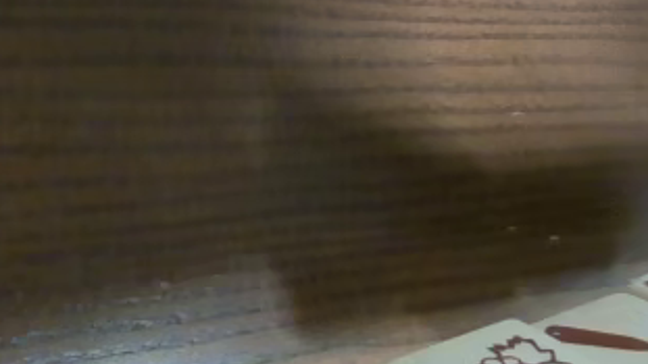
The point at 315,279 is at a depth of 134 mm.
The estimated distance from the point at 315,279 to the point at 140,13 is 58 mm.
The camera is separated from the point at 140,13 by 116 mm.
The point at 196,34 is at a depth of 120 mm.
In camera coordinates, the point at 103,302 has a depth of 117 mm.
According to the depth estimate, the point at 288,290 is 131 mm from the camera.
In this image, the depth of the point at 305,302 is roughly 133 mm.
